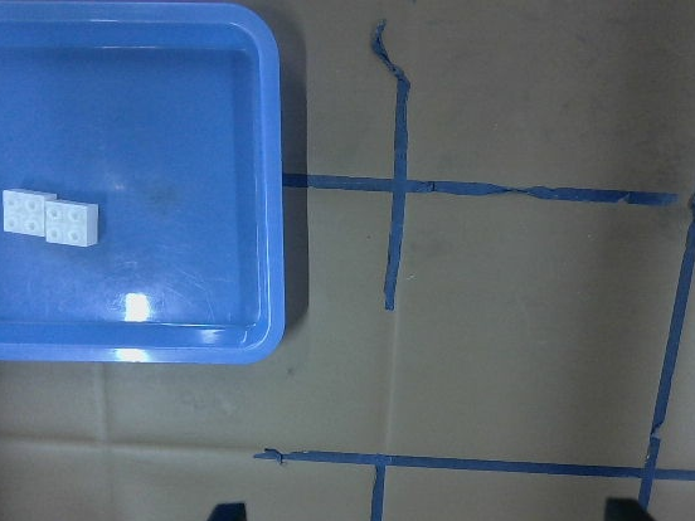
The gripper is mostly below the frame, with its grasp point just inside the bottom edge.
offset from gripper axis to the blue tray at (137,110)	19.8 centimetres to the left, then 17.2 centimetres up
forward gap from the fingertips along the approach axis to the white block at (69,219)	30.1 centimetres
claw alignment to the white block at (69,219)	25.1 centimetres to the left, then 8.9 centimetres up
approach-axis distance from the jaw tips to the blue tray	30.9 centimetres
